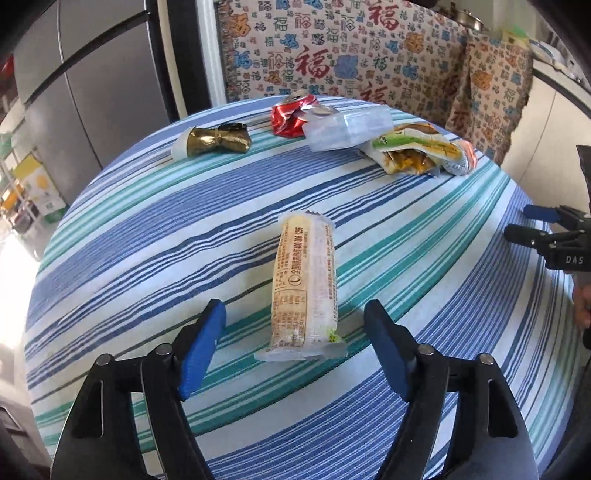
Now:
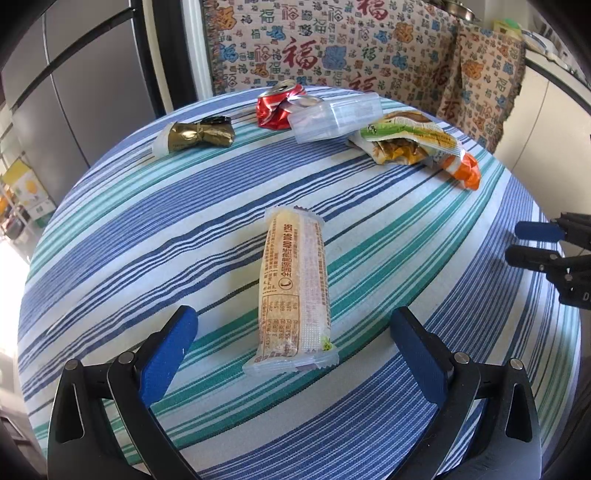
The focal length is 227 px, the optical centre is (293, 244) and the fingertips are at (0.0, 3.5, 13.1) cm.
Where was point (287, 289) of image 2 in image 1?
[296, 285]
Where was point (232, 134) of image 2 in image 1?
[249, 141]
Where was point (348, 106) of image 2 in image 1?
[359, 118]
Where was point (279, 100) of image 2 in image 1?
[292, 109]
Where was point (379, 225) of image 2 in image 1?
[388, 231]
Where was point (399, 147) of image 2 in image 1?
[409, 158]
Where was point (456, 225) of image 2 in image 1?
[461, 232]
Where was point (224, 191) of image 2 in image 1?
[242, 194]
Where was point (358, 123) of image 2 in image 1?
[369, 134]
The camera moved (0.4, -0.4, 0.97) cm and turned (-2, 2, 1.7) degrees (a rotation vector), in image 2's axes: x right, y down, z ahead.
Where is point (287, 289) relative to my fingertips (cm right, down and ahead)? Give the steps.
In image 1: (296, 285)
Lens distortion: small
Without the rotation = (296, 285) rotated by (2, -2, -1.7) degrees = (289, 277)
Disparity in y = 277 - 289 = -12 px
Pixels from centre = 277 - 244 = 33 px
Depth = (focal length * move down - pixels from centre * move ahead) / disparity = (227 * (-0.4) - 33 * 0.97) / (-12) = (-90.8 - 32.01) / (-12) = -122.81 / (-12) = 10.2 cm
Right of the camera = (x - centre x) * depth / focal length = (287 - 293) * 10.2 / 227 = -0.3 cm
Down from the camera = (y - centre y) * depth / focal length = (289 - 244) * 10.2 / 227 = 2.0 cm
From the fingertips = (right, down, depth) - fingertips = (-0.3, 2.0, 10.2) - (0.0, 3.5, 13.1) = (-0.3, -1.5, -2.9) cm
Between the fingers? no
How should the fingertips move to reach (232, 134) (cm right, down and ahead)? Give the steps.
In image 1: (249, 141)
Lens distortion: too large to triangulate
Depth by eye: about 21.1 cm
Right of the camera: about -6.3 cm
Down from the camera: about -11.5 cm
From the fingertips = (right, down, depth) - fingertips = (-6.3, -11.5, 21.1) - (0.0, 3.5, 13.1) = (-6.3, -15.0, 8.0) cm
Between the fingers? no
